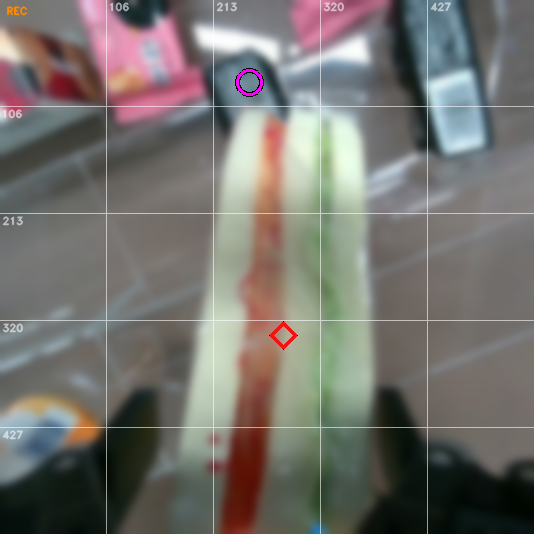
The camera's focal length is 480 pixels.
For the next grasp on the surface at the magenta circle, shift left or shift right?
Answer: Left
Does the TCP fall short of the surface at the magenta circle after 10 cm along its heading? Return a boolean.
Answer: False
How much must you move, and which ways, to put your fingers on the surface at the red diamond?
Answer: Right 0.5 cm / up 2.9 cm / back 1.9 cm
